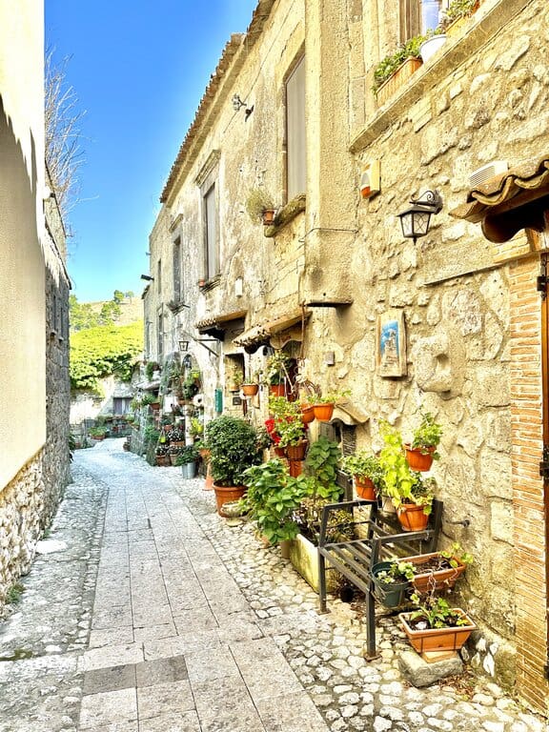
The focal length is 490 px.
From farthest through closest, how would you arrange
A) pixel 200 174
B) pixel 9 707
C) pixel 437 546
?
pixel 200 174, pixel 437 546, pixel 9 707

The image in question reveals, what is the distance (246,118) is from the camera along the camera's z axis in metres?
8.44

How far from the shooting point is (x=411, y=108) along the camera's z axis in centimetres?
396

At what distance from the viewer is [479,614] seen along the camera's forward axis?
3.21 metres

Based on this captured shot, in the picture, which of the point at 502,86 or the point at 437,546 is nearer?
the point at 502,86

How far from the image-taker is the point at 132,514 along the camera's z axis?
7582 millimetres

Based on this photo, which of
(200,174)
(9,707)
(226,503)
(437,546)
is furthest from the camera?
(200,174)

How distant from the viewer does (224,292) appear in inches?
389

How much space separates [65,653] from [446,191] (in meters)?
4.34

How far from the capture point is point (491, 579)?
3121 mm

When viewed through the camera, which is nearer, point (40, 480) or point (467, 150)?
point (467, 150)

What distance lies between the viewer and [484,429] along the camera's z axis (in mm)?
3191

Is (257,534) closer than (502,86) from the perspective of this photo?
No

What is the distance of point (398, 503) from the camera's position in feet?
11.7

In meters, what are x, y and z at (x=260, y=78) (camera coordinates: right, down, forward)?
(-0.21, -4.47, 7.68)

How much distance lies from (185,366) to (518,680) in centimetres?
1140

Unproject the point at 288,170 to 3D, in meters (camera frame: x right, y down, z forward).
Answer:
(0.19, -2.62, 6.61)

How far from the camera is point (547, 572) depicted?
8.82ft

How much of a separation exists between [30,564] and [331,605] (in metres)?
3.35

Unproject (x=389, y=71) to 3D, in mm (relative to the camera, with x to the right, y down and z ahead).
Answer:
(1041, -2673, 4473)

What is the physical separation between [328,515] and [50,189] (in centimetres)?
606

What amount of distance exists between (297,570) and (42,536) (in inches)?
136

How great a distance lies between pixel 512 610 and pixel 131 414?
20337mm
